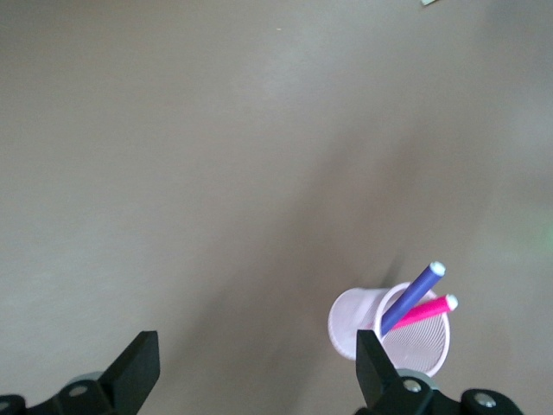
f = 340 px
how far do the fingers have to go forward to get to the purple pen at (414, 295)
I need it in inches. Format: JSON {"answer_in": 6.1}
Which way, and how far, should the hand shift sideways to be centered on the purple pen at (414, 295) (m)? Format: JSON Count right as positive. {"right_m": 0.141}
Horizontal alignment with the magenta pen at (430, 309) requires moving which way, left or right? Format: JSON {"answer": "right"}
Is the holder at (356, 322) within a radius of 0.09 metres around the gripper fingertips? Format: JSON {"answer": false}
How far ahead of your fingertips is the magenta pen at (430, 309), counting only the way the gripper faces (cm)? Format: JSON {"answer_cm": 16.5}
